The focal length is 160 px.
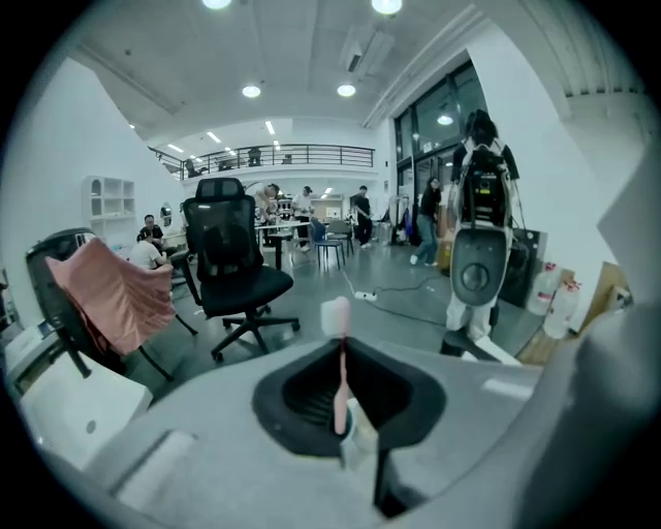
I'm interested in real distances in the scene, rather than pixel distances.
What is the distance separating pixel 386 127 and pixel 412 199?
2848mm

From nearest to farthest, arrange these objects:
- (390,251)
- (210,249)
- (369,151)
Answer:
(210,249) < (390,251) < (369,151)

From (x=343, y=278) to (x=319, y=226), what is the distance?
0.98 meters

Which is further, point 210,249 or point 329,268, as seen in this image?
point 329,268

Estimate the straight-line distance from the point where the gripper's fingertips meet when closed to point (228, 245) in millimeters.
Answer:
1183

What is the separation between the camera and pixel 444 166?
293.9 centimetres

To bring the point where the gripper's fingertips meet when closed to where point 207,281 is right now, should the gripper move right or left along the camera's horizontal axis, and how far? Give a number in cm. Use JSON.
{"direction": "left", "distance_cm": 87.1}

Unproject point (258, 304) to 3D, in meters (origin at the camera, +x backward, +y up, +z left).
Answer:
(-0.738, -0.223, 0.413)

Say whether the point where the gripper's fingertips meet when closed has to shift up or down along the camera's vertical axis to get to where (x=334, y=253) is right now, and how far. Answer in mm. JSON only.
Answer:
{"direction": "up", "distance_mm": 224}

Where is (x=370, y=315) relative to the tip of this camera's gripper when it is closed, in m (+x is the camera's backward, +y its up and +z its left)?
(-1.221, -0.433, -0.273)

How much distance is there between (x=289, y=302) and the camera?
61.02 inches

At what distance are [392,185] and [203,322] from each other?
5.71m

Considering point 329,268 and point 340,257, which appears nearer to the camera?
point 329,268

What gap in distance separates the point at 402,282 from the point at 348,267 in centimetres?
94.7

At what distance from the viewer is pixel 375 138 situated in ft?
16.58

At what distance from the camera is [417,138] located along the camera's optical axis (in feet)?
11.69

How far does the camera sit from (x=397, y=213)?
4.57 m

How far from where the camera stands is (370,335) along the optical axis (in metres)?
1.09

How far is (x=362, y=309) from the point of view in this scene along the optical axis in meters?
1.42

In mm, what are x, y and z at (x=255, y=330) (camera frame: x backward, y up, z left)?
(-935, -470, 564)

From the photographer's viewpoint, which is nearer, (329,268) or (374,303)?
(374,303)

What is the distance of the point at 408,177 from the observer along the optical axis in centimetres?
433.4

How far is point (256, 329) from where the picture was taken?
94.8 centimetres

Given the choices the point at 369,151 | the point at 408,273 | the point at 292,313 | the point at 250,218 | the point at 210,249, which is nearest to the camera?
the point at 210,249

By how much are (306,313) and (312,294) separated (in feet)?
1.13

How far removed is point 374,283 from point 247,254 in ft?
4.90

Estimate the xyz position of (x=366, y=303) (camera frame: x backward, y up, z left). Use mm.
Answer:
(-1523, -424, -276)
